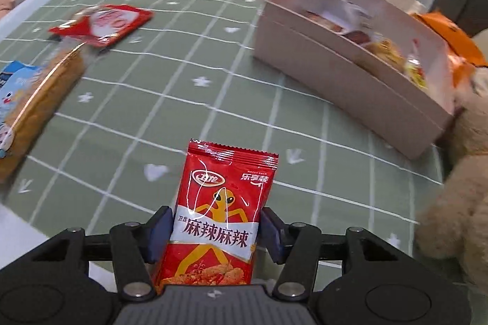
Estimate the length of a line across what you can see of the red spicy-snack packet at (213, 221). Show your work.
Physical span ≈ 4.4 cm
Opposite edges: (174, 213), (257, 232)
Apparent span = √((257 - 174)² + (232 - 213)²) = 85 px
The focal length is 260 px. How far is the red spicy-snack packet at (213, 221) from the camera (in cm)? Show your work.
Depth = focal length · physical span / apparent span = 260 · 4.4 / 85 = 13.5 cm
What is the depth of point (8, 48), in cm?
28.2
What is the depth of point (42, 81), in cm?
20.0
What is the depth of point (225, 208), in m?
0.130
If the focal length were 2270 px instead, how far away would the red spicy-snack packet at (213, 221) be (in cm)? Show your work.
Depth = focal length · physical span / apparent span = 2270 · 4.4 / 85 = 117.5 cm
